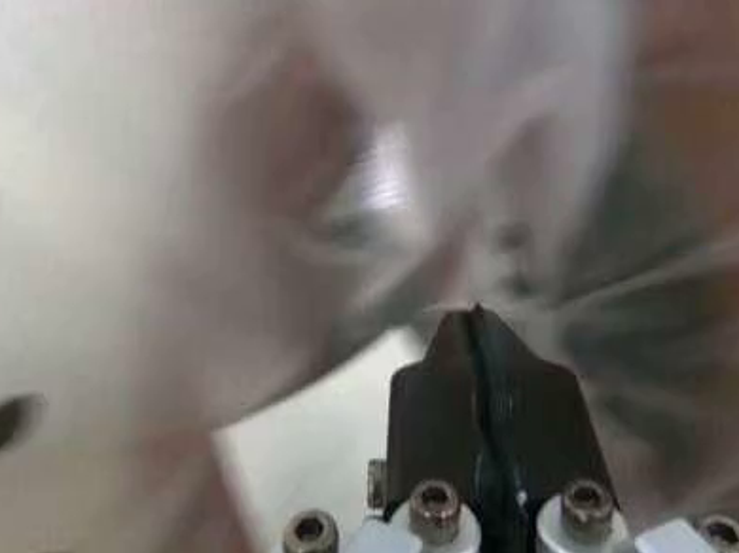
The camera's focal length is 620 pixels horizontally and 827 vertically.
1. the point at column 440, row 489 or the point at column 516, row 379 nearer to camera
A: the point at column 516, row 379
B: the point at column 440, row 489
B
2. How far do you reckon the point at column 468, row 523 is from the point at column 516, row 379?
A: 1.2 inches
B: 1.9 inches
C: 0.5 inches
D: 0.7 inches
A
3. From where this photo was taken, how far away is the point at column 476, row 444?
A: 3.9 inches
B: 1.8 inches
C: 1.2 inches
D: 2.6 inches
A
